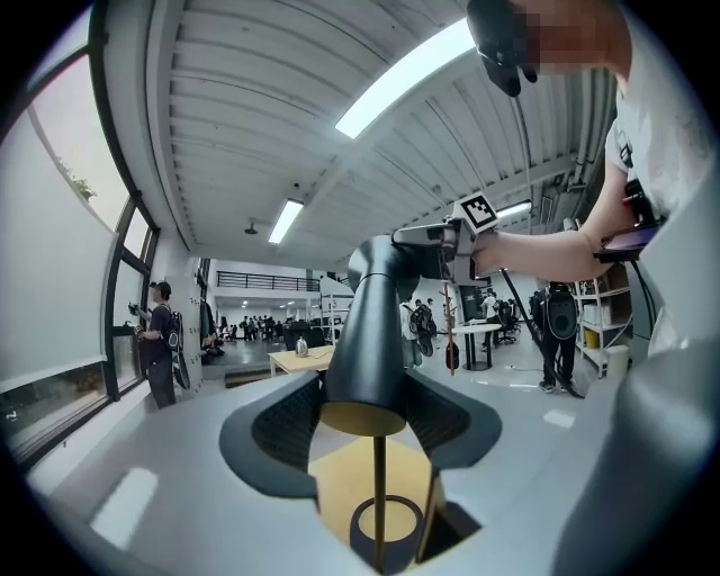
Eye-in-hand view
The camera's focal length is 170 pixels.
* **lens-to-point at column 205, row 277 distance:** 526cm
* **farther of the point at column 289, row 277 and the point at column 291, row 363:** the point at column 289, row 277
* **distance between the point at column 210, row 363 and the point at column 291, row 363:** 296cm
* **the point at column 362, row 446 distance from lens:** 45cm
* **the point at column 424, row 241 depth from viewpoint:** 27cm
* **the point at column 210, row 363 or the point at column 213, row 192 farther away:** the point at column 210, row 363
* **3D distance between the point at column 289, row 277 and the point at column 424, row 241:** 579cm
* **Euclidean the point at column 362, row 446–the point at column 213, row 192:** 302cm
